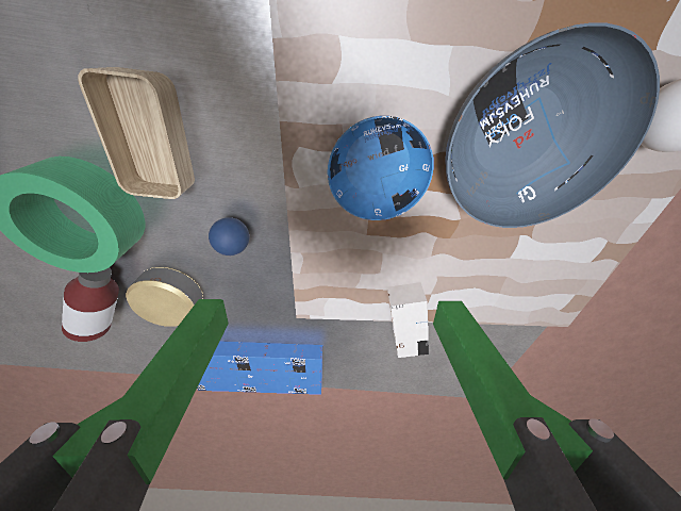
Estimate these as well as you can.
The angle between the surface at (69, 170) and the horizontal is 90°.
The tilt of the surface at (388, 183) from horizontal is 1°.
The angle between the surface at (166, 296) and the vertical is 89°.
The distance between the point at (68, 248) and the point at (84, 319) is 10 cm.
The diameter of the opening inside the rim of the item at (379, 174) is 9 cm.
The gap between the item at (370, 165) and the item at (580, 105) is 1 cm.
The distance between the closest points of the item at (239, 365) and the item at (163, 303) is 7 cm.
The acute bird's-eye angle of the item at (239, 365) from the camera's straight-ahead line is 88°.
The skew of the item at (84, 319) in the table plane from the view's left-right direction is 57°.
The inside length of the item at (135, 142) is 10 cm.
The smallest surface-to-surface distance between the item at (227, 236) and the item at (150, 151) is 4 cm.
